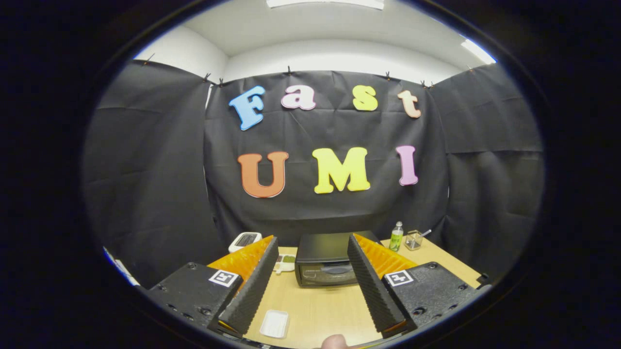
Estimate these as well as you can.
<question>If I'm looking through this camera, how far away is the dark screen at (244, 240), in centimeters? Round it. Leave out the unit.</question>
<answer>62</answer>
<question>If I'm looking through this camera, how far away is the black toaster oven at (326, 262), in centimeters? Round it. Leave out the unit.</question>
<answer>43</answer>
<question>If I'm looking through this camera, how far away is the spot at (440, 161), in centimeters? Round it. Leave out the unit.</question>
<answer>99</answer>
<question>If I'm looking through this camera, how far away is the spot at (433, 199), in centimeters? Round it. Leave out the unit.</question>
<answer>97</answer>
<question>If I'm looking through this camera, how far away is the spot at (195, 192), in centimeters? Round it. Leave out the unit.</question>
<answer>75</answer>
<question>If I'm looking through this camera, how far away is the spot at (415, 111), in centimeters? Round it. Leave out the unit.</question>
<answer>100</answer>
